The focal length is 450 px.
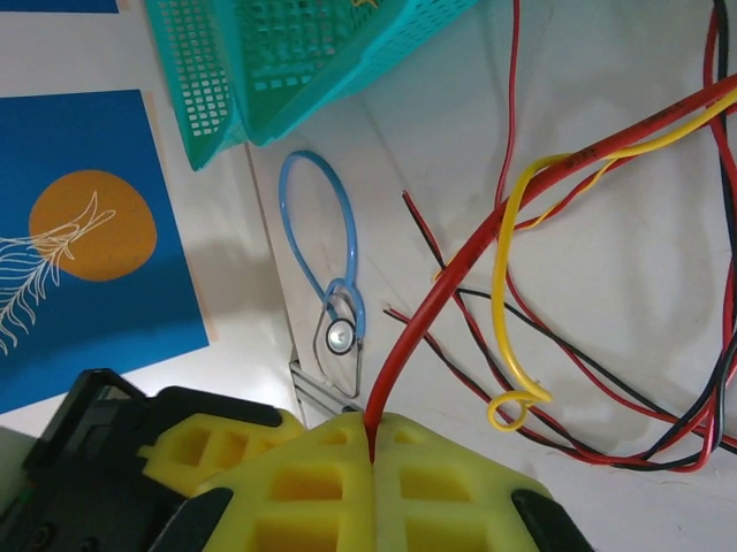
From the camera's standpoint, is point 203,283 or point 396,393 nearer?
point 396,393

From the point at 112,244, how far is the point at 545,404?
2.077 ft

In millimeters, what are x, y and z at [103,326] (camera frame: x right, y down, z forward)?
(-393, 75, 672)

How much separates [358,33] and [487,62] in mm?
106

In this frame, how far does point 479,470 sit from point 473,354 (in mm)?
314

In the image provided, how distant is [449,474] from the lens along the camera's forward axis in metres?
0.072

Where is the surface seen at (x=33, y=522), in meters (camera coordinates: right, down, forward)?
(-0.090, 0.067, 0.122)

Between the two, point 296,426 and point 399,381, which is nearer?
point 296,426

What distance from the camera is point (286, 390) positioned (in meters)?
0.828

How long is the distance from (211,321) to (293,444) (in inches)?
28.27

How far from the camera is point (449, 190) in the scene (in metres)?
0.345

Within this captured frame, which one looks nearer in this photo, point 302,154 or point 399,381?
point 399,381

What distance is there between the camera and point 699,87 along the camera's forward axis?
19.4 cm

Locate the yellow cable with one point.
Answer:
(496, 299)

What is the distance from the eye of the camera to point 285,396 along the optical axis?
0.826 meters

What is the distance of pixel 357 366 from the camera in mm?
569

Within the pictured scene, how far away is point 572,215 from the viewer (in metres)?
0.262

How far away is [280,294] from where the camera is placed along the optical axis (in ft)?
2.658

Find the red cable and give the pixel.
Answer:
(403,345)
